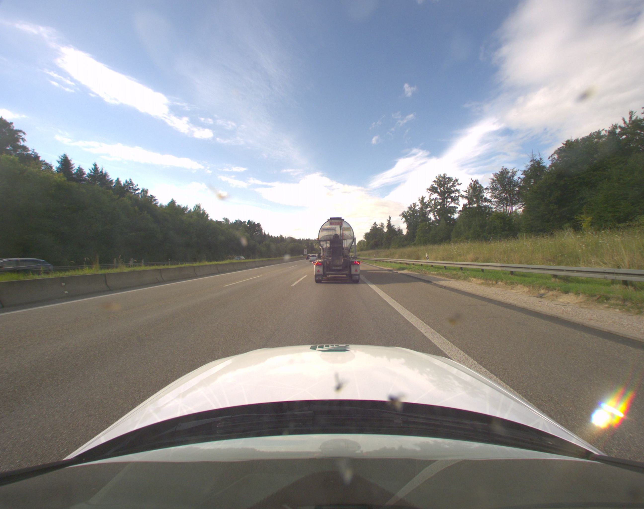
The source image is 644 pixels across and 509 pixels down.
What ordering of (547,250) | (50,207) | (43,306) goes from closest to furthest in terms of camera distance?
1. (43,306)
2. (547,250)
3. (50,207)

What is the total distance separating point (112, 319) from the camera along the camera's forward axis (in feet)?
19.4

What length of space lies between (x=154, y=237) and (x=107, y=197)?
8.67 m

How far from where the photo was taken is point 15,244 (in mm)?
24746

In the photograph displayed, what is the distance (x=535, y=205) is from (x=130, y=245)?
66.3 m

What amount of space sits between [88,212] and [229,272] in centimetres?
2513

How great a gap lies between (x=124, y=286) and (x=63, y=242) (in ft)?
93.5

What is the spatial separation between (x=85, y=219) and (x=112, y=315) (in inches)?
1420

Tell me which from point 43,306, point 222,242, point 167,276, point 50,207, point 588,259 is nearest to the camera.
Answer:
point 43,306

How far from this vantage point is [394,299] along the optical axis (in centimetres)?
792

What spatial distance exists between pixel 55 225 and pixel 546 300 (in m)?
43.3

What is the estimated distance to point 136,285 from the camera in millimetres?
12551

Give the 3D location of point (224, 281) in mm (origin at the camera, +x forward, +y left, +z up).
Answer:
(14368, 6068, -1680)

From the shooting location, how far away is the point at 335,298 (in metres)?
8.25

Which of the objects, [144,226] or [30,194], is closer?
[30,194]

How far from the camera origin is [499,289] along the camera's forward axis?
9.60 metres

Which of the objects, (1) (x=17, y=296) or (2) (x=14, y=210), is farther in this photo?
(2) (x=14, y=210)

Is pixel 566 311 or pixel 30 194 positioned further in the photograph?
pixel 30 194

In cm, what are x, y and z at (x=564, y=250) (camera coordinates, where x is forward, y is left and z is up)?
(1274, -1259, 14)

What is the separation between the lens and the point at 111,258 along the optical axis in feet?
115

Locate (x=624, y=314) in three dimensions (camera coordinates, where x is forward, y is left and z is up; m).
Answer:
(5.63, -6.95, -1.41)

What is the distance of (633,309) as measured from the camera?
5709 mm

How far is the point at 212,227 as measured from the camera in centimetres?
6283
